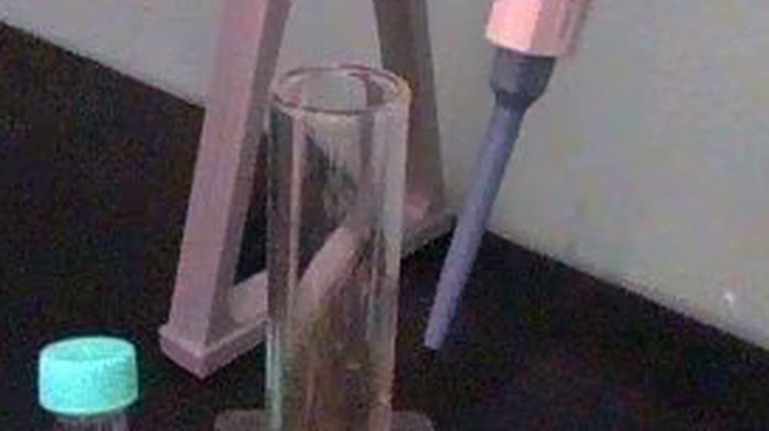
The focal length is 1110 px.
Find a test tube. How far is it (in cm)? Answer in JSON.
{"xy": [356, 142], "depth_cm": 12.1}
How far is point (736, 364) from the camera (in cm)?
44.3
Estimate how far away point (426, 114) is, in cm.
50.3
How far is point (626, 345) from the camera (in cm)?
45.5
